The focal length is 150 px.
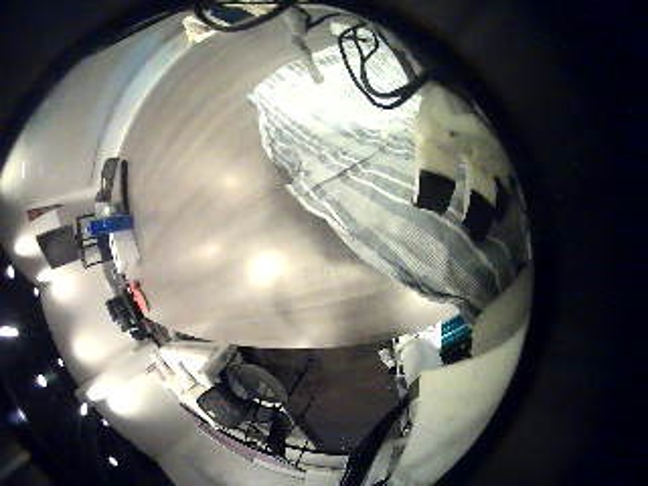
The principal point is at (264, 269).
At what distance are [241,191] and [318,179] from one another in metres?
0.14

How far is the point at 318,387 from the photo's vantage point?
1.34 meters

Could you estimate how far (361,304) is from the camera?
0.22 meters

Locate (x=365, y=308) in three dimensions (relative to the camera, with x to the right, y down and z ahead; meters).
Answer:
(0.170, 0.066, 0.219)

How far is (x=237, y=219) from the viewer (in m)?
0.29

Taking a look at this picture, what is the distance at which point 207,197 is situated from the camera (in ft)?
1.00

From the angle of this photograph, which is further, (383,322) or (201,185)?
(201,185)

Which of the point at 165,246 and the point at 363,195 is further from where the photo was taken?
the point at 165,246

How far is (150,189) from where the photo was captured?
0.42 meters

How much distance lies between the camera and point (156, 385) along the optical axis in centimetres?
269.6

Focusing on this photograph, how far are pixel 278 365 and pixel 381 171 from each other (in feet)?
5.91

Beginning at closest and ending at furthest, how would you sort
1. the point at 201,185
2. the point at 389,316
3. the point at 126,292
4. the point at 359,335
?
the point at 389,316 < the point at 359,335 < the point at 201,185 < the point at 126,292

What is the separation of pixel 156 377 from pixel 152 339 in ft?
3.70

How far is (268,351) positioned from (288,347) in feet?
4.46

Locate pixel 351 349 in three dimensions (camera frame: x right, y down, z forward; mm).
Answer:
(726, 663, 1056)

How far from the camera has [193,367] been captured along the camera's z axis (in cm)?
149.9

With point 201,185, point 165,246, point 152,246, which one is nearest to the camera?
point 201,185

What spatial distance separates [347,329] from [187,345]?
221.1cm

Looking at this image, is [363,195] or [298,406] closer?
[363,195]

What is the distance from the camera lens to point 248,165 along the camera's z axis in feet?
0.79

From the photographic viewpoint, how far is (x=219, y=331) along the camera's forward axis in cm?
42.8

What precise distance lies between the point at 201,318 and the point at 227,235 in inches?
11.93

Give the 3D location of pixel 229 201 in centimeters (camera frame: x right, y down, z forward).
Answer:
(-6.7, -13.6, 28.2)
